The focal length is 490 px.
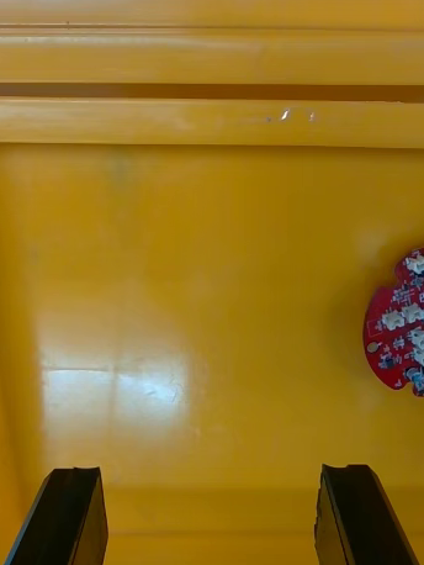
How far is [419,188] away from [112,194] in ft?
0.493

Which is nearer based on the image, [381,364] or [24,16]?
[24,16]

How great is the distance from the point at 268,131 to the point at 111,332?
15.3cm

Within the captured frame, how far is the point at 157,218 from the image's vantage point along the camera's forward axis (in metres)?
0.241

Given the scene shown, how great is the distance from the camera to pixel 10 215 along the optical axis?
0.241 metres

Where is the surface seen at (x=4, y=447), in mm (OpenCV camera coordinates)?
(-125, 99, 298)

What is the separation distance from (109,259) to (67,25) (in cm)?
11.1

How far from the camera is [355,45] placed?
0.489 ft

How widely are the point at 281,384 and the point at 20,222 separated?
0.168 metres

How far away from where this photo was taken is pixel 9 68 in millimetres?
153

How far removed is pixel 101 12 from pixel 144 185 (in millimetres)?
78

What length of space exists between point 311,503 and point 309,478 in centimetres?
2.3

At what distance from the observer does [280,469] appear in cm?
31.3

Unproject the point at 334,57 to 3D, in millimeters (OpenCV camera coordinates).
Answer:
(39, -72, 151)

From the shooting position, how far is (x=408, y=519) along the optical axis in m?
0.334

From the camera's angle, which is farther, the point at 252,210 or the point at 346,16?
the point at 252,210

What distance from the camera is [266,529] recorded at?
0.336 metres

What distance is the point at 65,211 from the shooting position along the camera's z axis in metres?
0.239

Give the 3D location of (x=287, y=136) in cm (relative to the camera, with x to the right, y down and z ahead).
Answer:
(2.6, -5.0, 16.1)

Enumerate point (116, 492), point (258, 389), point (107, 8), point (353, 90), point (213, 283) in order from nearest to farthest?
1. point (353, 90)
2. point (107, 8)
3. point (213, 283)
4. point (258, 389)
5. point (116, 492)

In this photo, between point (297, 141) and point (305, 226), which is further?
point (305, 226)

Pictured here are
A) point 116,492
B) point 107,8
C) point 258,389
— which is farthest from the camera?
point 116,492

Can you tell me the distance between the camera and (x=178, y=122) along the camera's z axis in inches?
6.28
